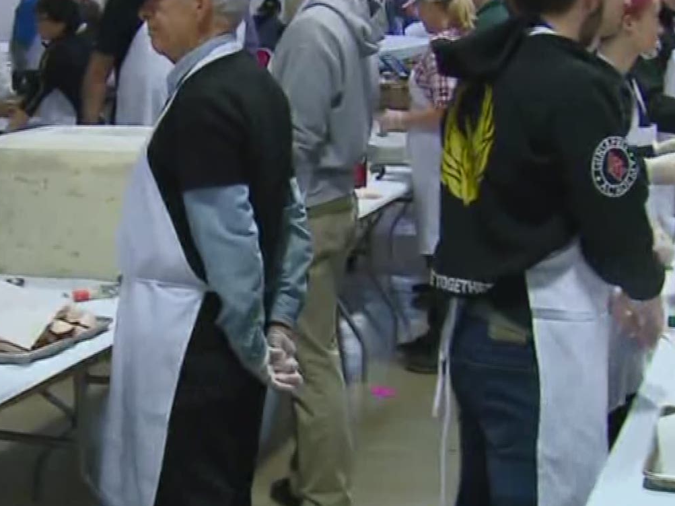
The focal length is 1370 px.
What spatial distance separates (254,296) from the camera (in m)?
2.07

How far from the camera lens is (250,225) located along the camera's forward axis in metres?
2.06

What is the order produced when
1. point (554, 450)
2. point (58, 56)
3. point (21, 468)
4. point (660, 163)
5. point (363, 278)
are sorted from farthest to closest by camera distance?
point (363, 278)
point (58, 56)
point (21, 468)
point (660, 163)
point (554, 450)

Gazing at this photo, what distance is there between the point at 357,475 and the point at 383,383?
896mm

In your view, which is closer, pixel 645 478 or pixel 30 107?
pixel 645 478

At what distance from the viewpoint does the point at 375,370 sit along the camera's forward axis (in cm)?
474

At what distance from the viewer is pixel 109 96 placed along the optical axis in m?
4.37

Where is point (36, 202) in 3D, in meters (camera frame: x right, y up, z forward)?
(-0.65, 0.11, 2.90)

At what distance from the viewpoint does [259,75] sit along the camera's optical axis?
2.16 meters

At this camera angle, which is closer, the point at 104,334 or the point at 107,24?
the point at 104,334

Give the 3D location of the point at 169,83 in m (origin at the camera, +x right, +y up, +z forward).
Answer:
(-0.27, 0.27, 2.17)

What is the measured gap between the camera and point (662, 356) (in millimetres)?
2283

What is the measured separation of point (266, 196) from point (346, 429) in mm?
1127

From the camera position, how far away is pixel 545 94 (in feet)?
6.33

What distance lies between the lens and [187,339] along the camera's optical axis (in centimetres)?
211

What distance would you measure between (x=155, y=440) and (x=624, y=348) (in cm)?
74

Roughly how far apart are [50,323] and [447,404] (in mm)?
712

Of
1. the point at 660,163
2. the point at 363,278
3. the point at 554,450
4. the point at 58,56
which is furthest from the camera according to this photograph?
the point at 363,278

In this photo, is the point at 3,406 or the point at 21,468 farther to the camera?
the point at 21,468

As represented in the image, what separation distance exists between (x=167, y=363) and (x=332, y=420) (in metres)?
1.07

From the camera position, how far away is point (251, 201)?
2.13 m

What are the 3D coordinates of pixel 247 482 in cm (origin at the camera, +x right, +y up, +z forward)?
(-15, -38, 228)

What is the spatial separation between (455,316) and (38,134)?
130 centimetres
